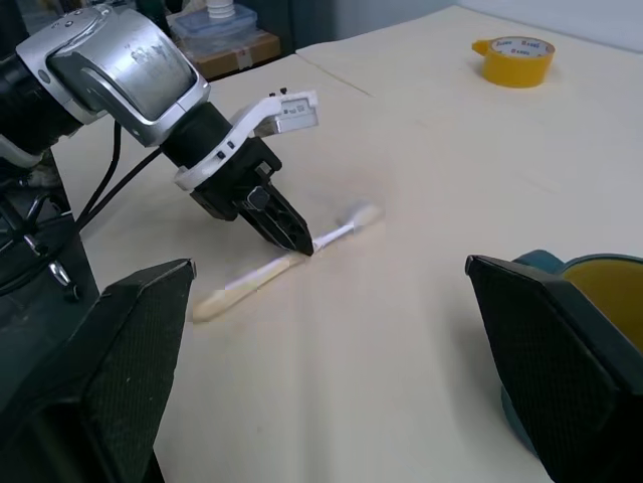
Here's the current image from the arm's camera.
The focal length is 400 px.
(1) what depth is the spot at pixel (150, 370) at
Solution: Maybe 7.3 centimetres.
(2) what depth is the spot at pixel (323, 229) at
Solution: Maybe 36.2 centimetres.
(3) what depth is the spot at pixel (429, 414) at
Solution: Maybe 23.7 centimetres.
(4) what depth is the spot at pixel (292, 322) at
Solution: Maybe 29.5 centimetres.
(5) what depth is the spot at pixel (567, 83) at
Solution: Maybe 54.2 centimetres.
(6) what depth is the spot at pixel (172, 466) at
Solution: Maybe 23.0 centimetres.
